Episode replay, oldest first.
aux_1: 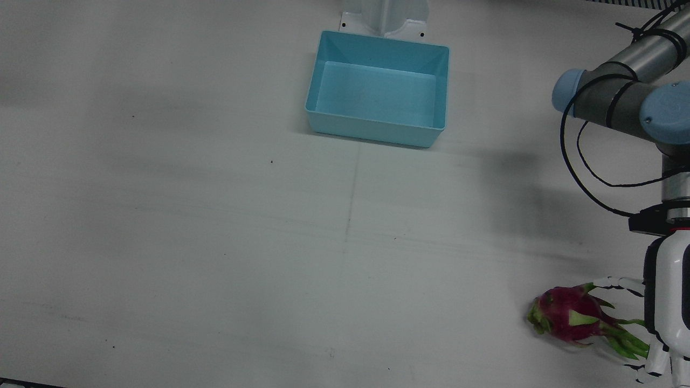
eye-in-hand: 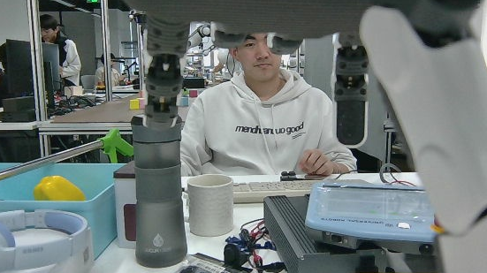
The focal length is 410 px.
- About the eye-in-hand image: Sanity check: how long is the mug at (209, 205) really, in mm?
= 119
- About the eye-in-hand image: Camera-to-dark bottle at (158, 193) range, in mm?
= 606
